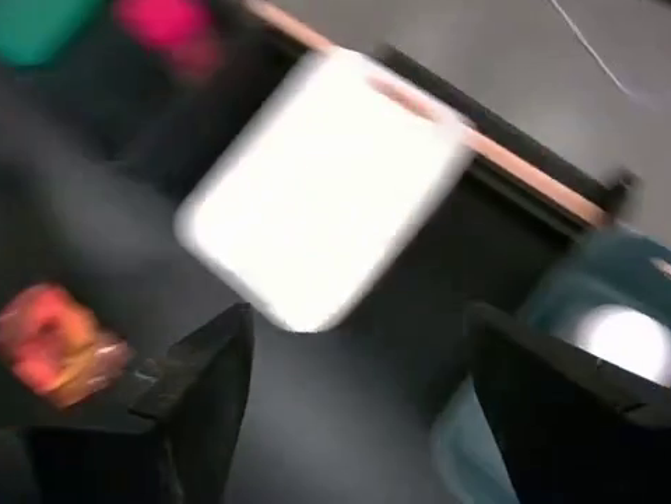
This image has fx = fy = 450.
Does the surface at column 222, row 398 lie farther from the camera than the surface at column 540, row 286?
no
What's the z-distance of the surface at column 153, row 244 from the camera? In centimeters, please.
approx. 43.4 centimetres
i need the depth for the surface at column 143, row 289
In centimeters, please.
approx. 42.5 centimetres
